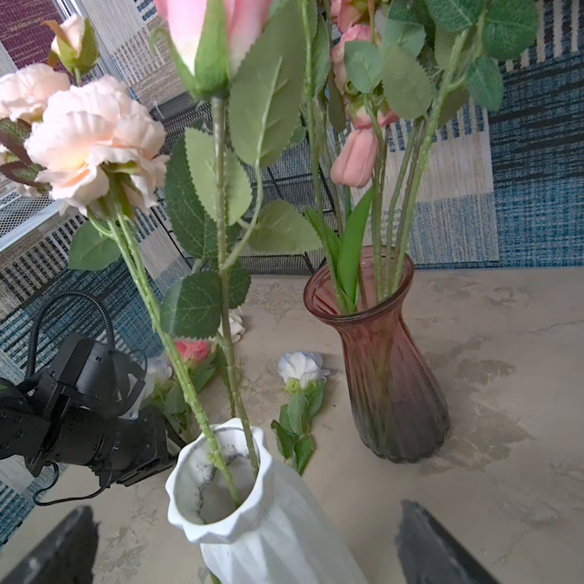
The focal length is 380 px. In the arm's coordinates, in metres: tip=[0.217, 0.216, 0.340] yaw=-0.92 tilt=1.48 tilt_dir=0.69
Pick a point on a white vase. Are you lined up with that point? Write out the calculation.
White vase: pixel (273, 550)
Spot straight below the gripper: below the image
Offset right in the image: about -0.039 m
Offset up in the image: about 0.065 m
Image right, in the arm's axes = (cos(yaw), sin(yaw)) = (cos(-0.92), sin(-0.92)) = (0.606, -0.796)
Image up, in the arm's axes = (-sin(yaw), cos(yaw)) = (0.796, 0.606)
Move = offset right * image right + offset up * image up = -0.039 * (0.606, -0.796) + 0.065 * (0.796, 0.606) = (0.028, 0.070) m
Target = tip + move = (0.217, 0.216) + (0.028, 0.070) = (0.245, 0.286) m
Length of the move = sqrt(0.028^2 + 0.070^2) = 0.075 m
Lined up (within 0.02 m)? 0.075 >= 0.02, so no
